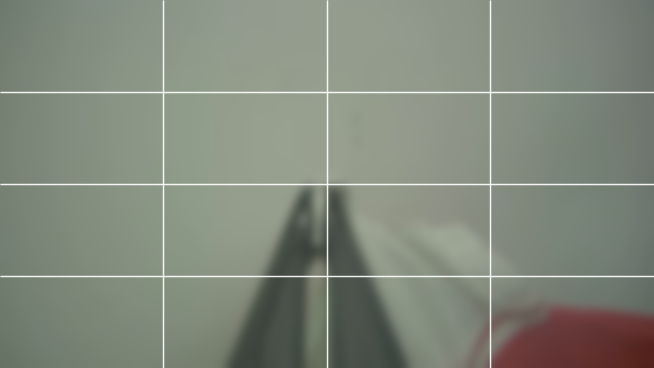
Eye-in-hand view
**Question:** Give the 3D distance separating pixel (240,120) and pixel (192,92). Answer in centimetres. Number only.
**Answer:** 6.7

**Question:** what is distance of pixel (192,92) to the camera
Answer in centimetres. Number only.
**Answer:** 29.5

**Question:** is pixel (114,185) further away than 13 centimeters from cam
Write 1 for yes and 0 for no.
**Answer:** 1

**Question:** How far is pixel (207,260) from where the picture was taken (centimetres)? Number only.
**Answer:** 26.4

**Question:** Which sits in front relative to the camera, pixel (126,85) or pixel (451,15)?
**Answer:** pixel (126,85)

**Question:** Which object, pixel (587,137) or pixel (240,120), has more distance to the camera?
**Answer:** pixel (587,137)

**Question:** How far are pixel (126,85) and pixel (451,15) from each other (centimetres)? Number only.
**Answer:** 51.2

